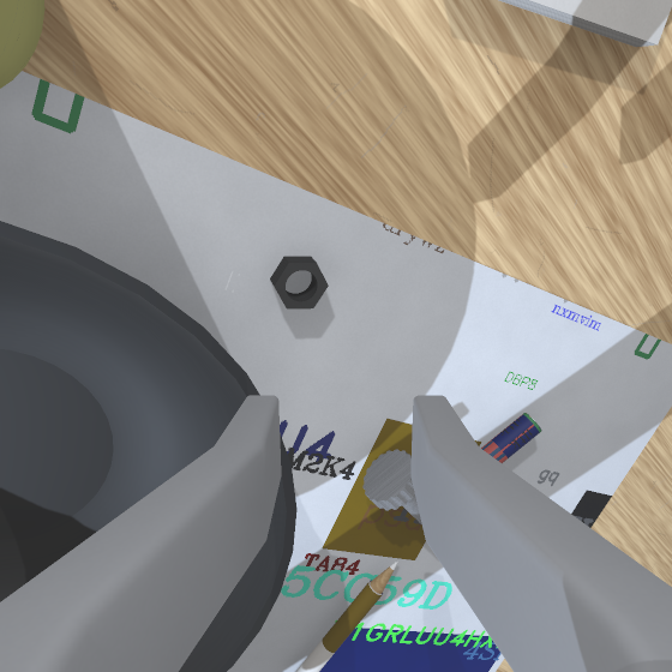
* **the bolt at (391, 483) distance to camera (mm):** 212
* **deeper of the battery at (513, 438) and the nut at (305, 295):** battery
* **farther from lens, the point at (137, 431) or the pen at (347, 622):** pen at (347, 622)
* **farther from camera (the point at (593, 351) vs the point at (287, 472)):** point at (593, 351)
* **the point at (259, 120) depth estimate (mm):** 163
